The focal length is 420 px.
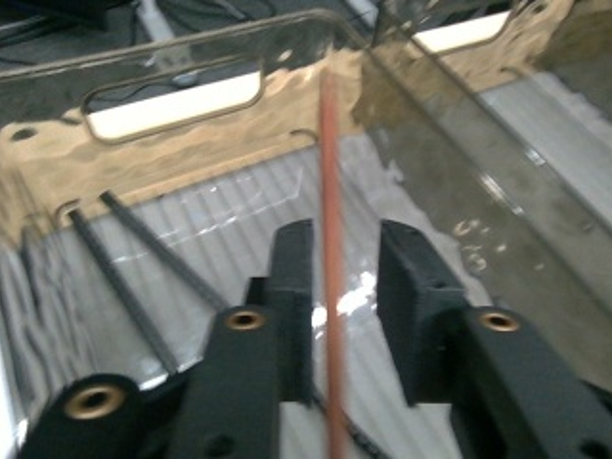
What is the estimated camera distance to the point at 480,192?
0.497ft

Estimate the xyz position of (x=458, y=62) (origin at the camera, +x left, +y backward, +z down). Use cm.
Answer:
(-10.2, -27.6, -11.3)

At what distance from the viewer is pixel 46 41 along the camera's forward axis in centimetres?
131.5

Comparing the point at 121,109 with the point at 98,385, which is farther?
the point at 121,109

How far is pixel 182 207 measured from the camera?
21.5 centimetres

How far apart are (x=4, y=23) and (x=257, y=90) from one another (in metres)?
1.526

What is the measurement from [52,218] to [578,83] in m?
0.347

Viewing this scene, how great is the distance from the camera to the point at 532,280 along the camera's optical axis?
14.5 cm

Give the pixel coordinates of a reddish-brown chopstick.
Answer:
(329, 220)

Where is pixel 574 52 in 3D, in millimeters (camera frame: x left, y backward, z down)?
(-191, -290, -126)

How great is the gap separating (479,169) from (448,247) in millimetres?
36

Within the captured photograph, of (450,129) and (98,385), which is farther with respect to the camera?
(450,129)

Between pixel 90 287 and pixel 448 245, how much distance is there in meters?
0.161

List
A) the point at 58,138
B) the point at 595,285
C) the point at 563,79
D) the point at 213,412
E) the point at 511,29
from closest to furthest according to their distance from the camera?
the point at 213,412, the point at 595,285, the point at 58,138, the point at 511,29, the point at 563,79

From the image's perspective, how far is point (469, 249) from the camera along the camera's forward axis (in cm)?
17.1

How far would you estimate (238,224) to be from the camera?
0.212m

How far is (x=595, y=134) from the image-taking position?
0.280m

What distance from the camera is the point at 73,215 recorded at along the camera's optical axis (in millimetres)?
204
